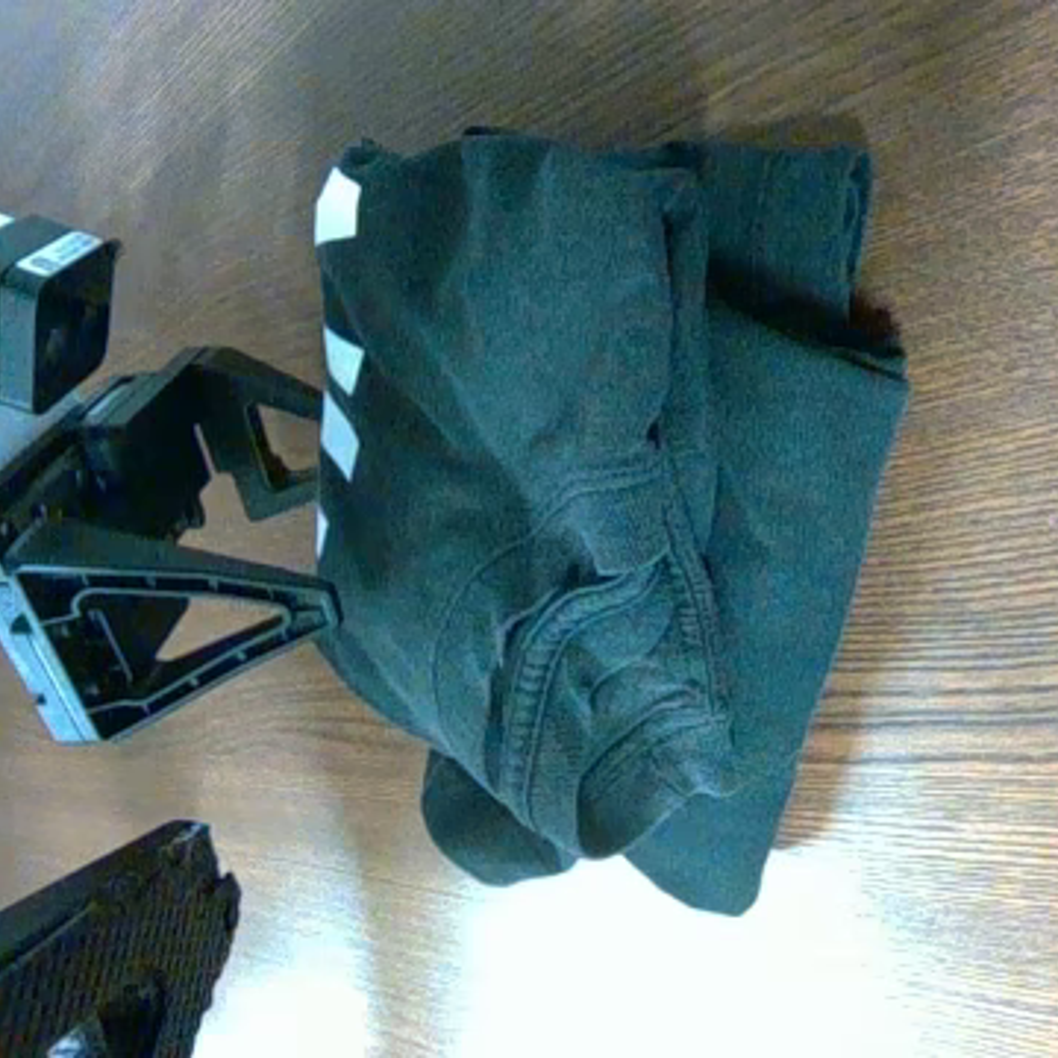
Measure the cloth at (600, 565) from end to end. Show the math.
Actual size ≈ 18.3 cm
Endpoints: (588, 853), (618, 157)
Size in pixels = √((618 − 588)² + (853 − 157)²) = 697 px
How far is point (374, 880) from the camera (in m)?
0.455
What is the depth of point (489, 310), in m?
0.232
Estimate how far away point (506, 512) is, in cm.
25.2
